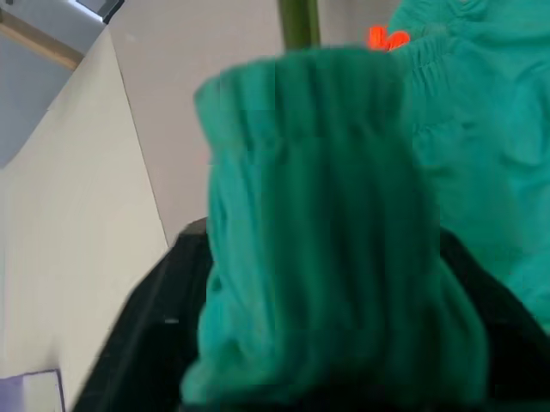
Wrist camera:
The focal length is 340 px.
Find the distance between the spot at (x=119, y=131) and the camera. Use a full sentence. The distance between the lens and the spot at (x=119, y=131) is 42.5 cm.
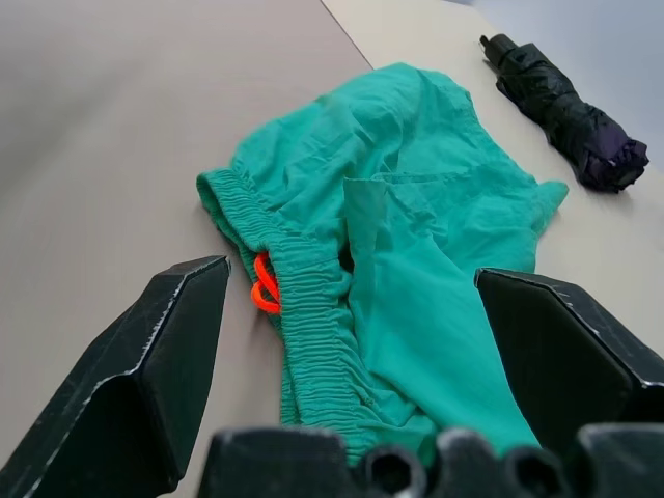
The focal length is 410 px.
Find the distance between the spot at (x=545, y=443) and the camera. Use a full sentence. The distance between the lens and the spot at (x=545, y=443) is 7.4 cm.
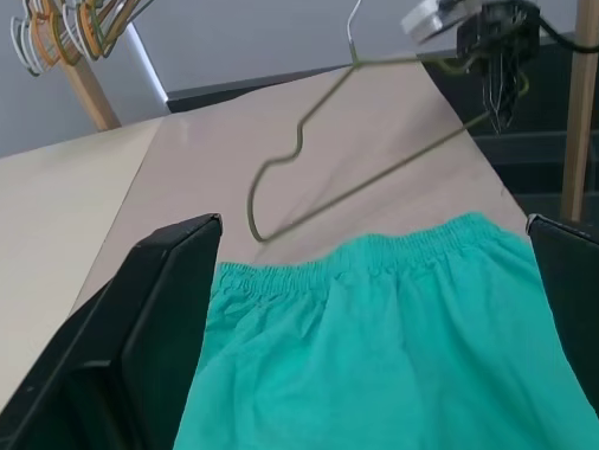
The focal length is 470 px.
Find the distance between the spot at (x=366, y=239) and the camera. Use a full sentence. The distance between the lens and the spot at (x=366, y=239) is 32.1 cm.
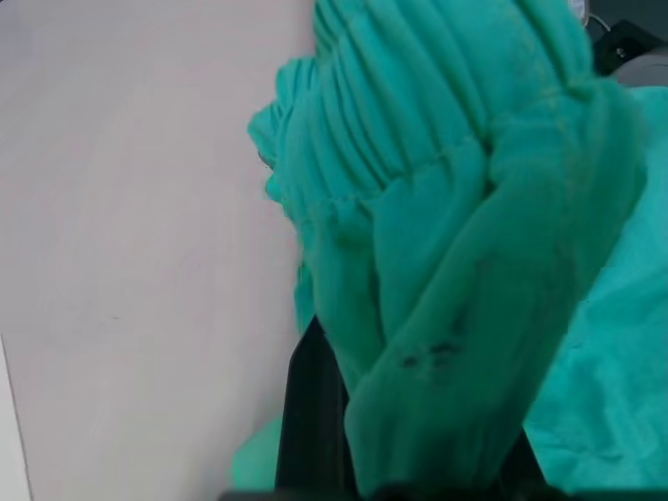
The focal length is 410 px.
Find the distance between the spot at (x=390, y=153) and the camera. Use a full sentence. The distance between the lens and the spot at (x=390, y=153) is 6.8 cm.
